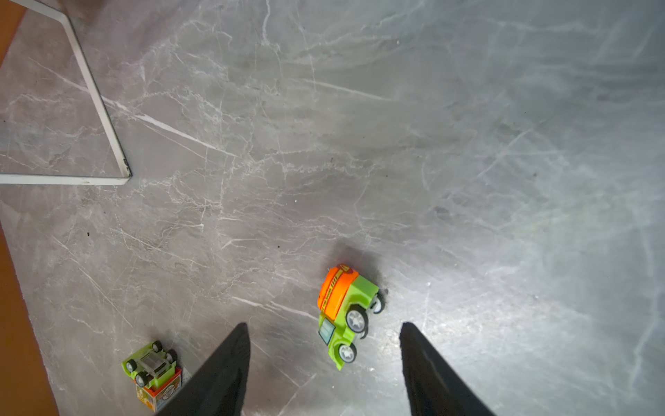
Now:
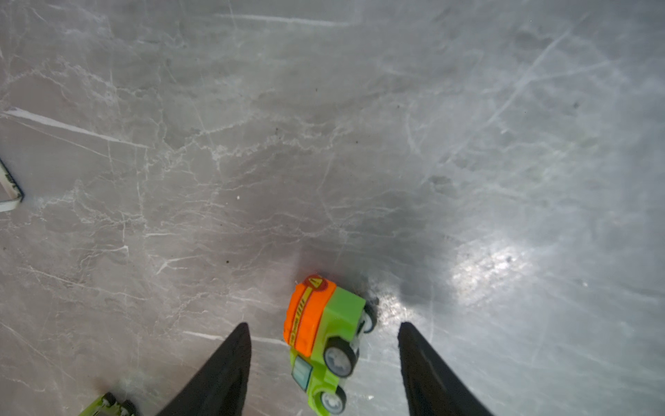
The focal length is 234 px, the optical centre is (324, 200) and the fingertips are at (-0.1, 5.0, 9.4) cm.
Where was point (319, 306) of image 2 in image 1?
[346, 283]
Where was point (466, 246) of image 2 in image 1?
[455, 259]
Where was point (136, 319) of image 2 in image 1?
[196, 282]
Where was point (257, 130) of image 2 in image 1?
[318, 157]
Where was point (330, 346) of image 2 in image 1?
[352, 310]
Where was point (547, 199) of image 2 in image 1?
[513, 234]
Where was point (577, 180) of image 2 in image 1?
[534, 224]
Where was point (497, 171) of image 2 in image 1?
[481, 209]
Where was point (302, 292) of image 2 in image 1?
[336, 272]
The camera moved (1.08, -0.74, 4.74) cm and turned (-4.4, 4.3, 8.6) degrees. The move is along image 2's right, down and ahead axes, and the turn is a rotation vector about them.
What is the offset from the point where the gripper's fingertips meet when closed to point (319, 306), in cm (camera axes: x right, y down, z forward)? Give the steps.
Match in image 1: (346, 283)
Lens distortion: small
With the camera's turn undone = (346, 283) rotated by (4.4, -4.3, -8.6) degrees = (339, 260)
Parallax in y = 260 - 306 = -46 px
Pixels from centre = 260 - 200 = 60 px
Depth = (focal length * move down - pixels from centre * move ahead) / parallax = (234 * (-0.74) - 60 * 4.74) / (-46) = (-173.16 - 284.4) / (-46) = -457.56 / (-46) = 9.9 cm
Right of the camera ~ -0.2 cm
Down from the camera ~ 4.2 cm
Offset = (right, down, depth) - fingertips = (-0.2, 4.2, 9.9) - (-0.1, 5.0, 9.4) = (-0.1, -0.8, 0.5) cm
If I closed now, would that point be between the fingertips? maybe
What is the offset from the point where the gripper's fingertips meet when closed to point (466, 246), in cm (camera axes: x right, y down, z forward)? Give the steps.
Match in image 1: (455, 259)
Lens distortion: small
With the camera's turn undone = (455, 259) rotated by (4.4, -4.3, -8.6) degrees = (437, 221)
Parallax in x = 437 - 466 = -29 px
Pixels from centre = 437 - 324 = 113 px
Depth = (focal length * move right - pixels from centre * move ahead) / parallax = (234 * 1.08 - 113 * 4.74) / (-29) = (252.72 - 535.62) / (-29) = -282.9 / (-29) = 9.8 cm
Right of the camera = (x - centre x) * depth / focal length = (466 - 324) * 9.8 / 234 = 5.9 cm
Down from the camera = (y - centre y) * depth / focal length = (246 - 200) * 9.8 / 234 = 1.9 cm
Offset = (right, down, depth) - fingertips = (5.9, 1.9, 9.8) - (-0.1, 5.0, 9.4) = (6.0, -3.1, 0.4) cm
If I closed now, would that point be between the fingertips? no
